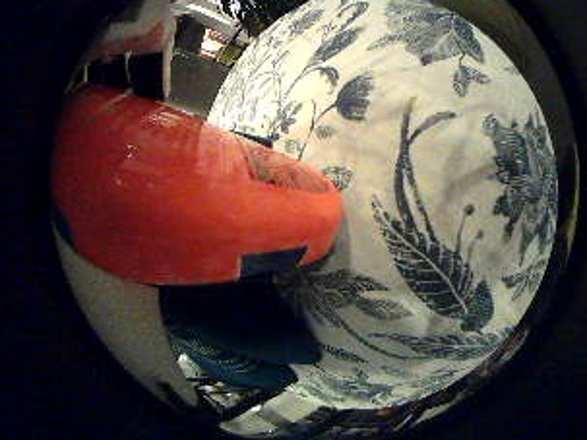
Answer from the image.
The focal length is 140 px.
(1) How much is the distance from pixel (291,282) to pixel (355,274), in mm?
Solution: 64
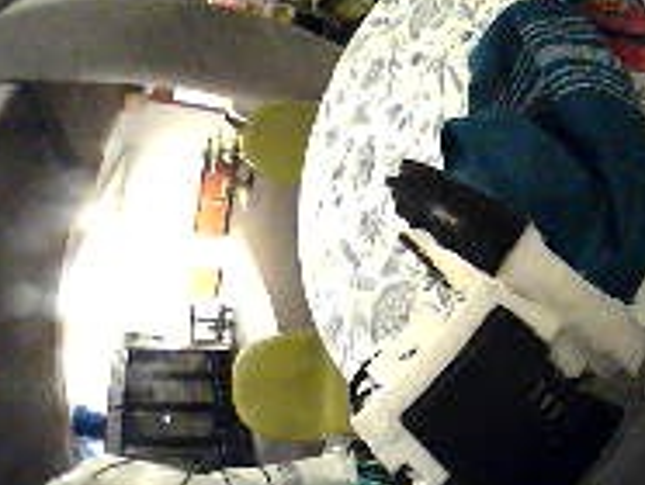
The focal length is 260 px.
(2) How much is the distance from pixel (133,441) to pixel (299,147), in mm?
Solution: 4021
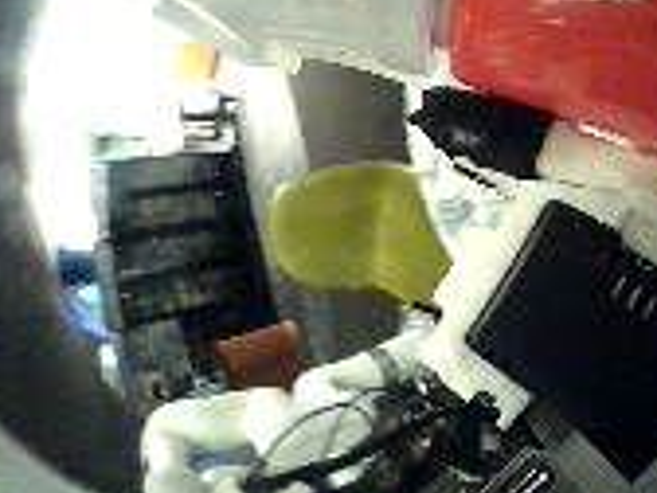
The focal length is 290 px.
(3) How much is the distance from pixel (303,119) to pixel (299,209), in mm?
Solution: 1921
